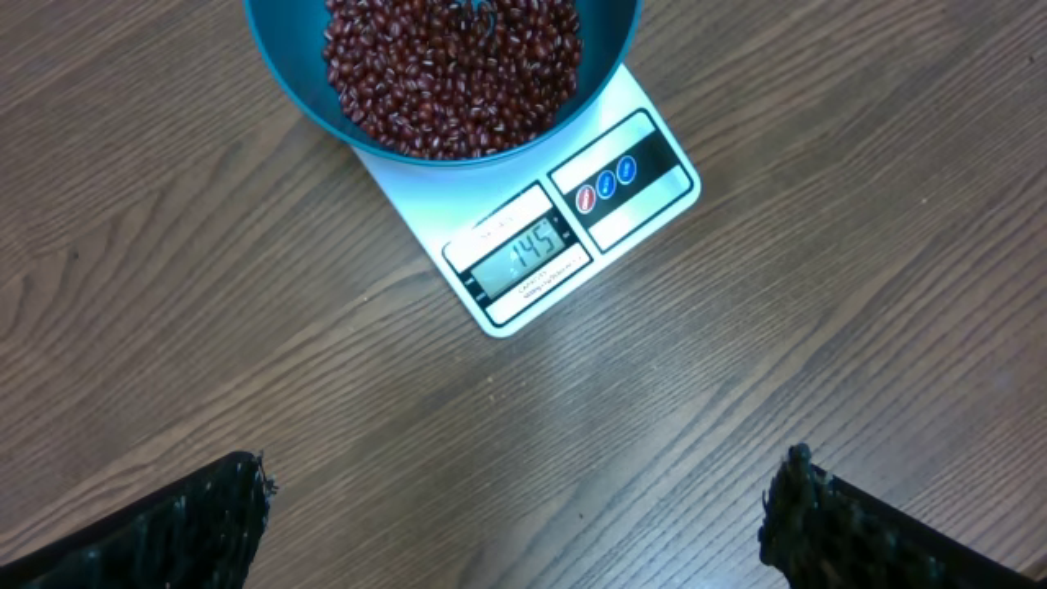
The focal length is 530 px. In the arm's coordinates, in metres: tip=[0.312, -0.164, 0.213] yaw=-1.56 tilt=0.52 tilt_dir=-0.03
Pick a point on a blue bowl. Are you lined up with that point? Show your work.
Blue bowl: at (612, 25)
Going straight down, the gripper lands at: (516, 376)
Error right in the image ≈ 0.044 m
Error up in the image ≈ 0.174 m
Image right, in the arm's axes = (cos(yaw), sin(yaw)) = (cos(-1.56), sin(-1.56)) = (0.011, -1.000)
Image up, in the arm's axes = (-sin(yaw), cos(yaw)) = (1.000, 0.011)
Move = error right * image right + error up * image up = 0.044 * (0.011, -1.000) + 0.174 * (1.000, 0.011) = (0.174, -0.042) m
Target = tip + move = (0.312, -0.164) + (0.174, -0.042) = (0.486, -0.206) m
Distance to move = sqrt(0.174^2 + (-0.042)^2) = 0.179 m
Lined up (within 0.02 m)? 0.179 >= 0.02, so no
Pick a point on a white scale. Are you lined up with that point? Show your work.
White scale: at (525, 221)
Going straight down, the gripper lands at: (516, 376)
Error right in the image ≈ 0.005 m
Error up in the image ≈ 0.089 m
Image right, in the arm's axes = (cos(yaw), sin(yaw)) = (cos(-1.56), sin(-1.56)) = (0.011, -1.000)
Image up, in the arm's axes = (-sin(yaw), cos(yaw)) = (1.000, 0.011)
Move = error right * image right + error up * image up = 0.005 * (0.011, -1.000) + 0.089 * (1.000, 0.011) = (0.089, -0.004) m
Target = tip + move = (0.312, -0.164) + (0.089, -0.004) = (0.401, -0.168) m
Distance to move = sqrt(0.089^2 + (-0.004)^2) = 0.089 m
Lined up (within 0.02 m)? 0.089 >= 0.02, so no
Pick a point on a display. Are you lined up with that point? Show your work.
Display: at (521, 256)
Going straight down, the gripper lands at: (516, 376)
Error right in the image ≈ 0.002 m
Error up in the image ≈ 0.070 m
Image right, in the arm's axes = (cos(yaw), sin(yaw)) = (cos(-1.56), sin(-1.56)) = (0.011, -1.000)
Image up, in the arm's axes = (-sin(yaw), cos(yaw)) = (1.000, 0.011)
Move = error right * image right + error up * image up = 0.002 * (0.011, -1.000) + 0.070 * (1.000, 0.011) = (0.070, -0.001) m
Target = tip + move = (0.312, -0.164) + (0.070, -0.001) = (0.382, -0.165) m
Distance to move = sqrt(0.070^2 + (-0.001)^2) = 0.070 m
Lined up (within 0.02 m)? 0.070 >= 0.02, so no
